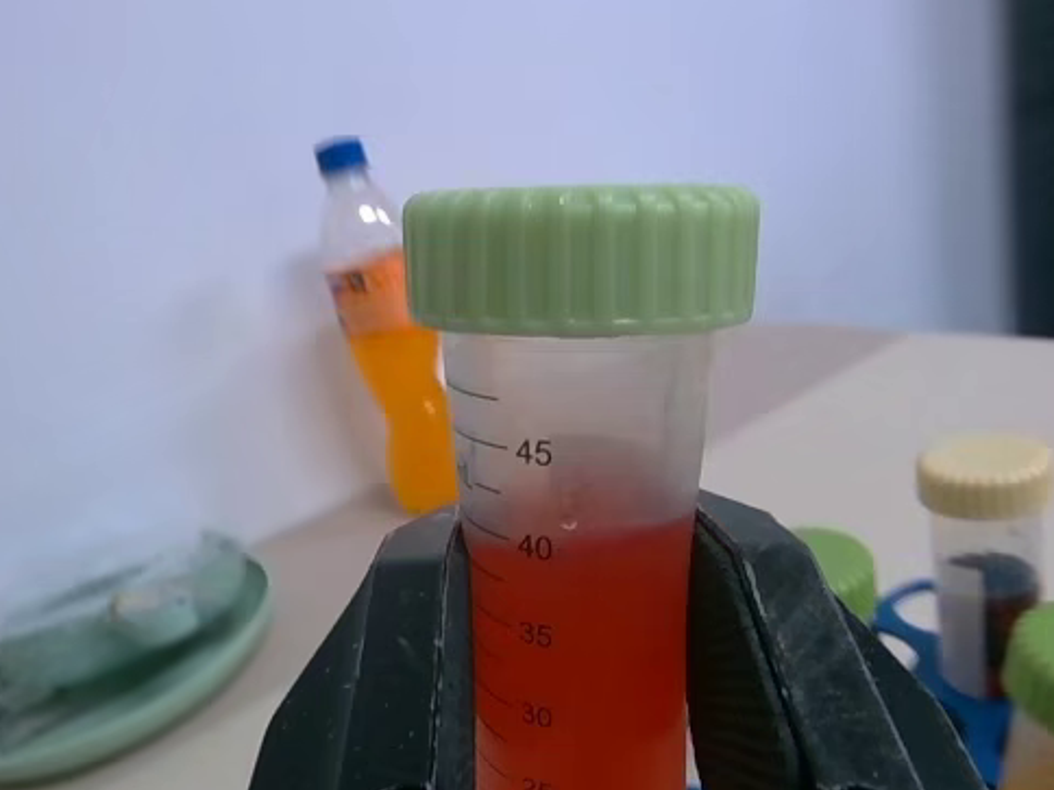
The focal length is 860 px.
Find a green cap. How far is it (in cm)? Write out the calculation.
Position in the image: (530, 262)
Endpoints: (408, 261), (754, 261)
Size in pixels = 754 - 408 = 346 px
True size ~ 3.0 cm
Distance from the camera = focal length * true size / size in pixels = 860 * 3.0 / 346 = 7.5 cm
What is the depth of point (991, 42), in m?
0.974
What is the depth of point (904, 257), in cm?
94.2
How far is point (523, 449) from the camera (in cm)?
7.9
